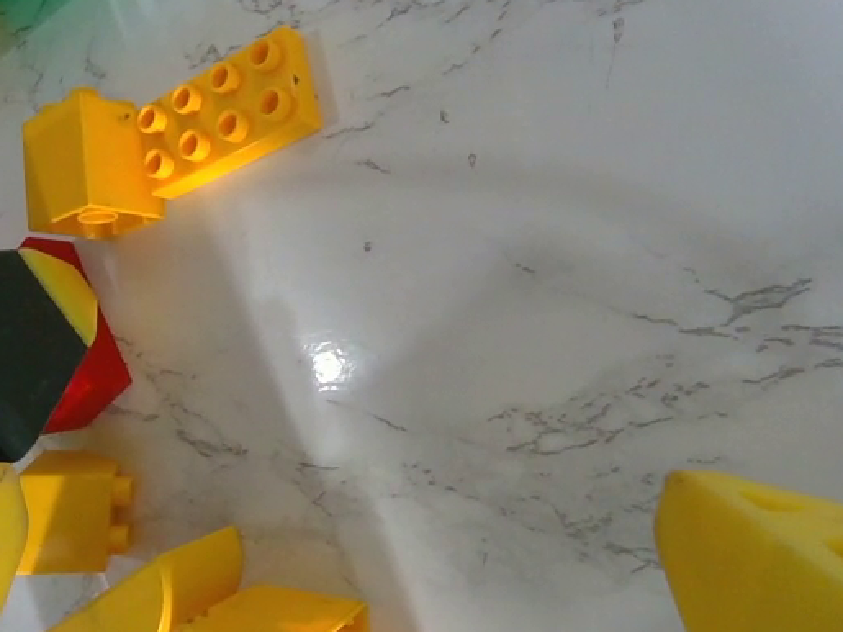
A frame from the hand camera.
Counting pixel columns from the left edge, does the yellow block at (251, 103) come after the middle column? no
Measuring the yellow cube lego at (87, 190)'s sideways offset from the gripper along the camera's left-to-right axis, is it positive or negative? negative
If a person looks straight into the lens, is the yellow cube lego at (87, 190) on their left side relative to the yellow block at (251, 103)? no
